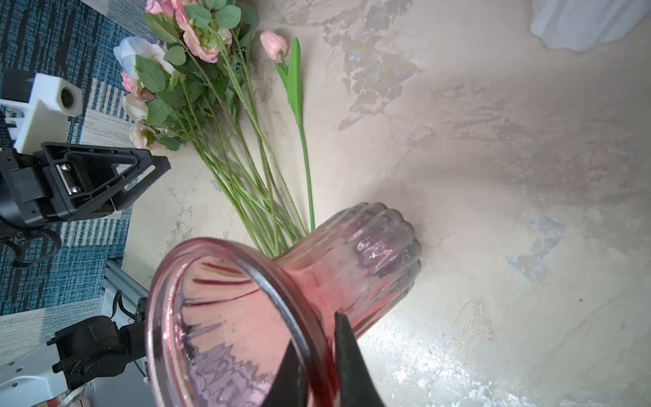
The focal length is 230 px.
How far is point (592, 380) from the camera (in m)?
0.19
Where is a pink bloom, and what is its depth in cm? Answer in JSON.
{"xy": [274, 44], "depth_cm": 36.6}
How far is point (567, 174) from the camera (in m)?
0.21
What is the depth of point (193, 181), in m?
0.48
